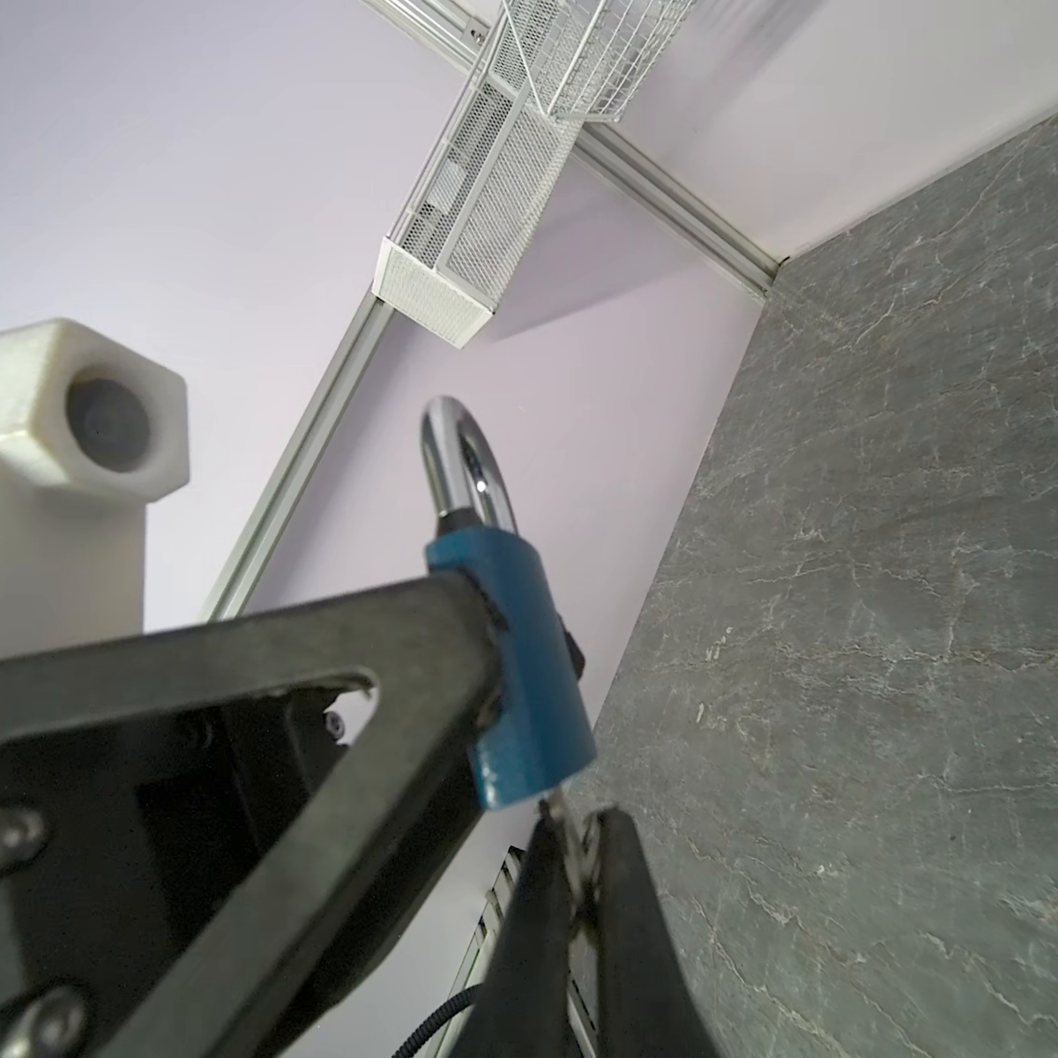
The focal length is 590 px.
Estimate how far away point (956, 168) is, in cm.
49.9
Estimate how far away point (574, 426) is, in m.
0.691
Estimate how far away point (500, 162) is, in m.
0.499
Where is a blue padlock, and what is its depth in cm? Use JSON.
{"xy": [536, 747], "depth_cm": 7.8}
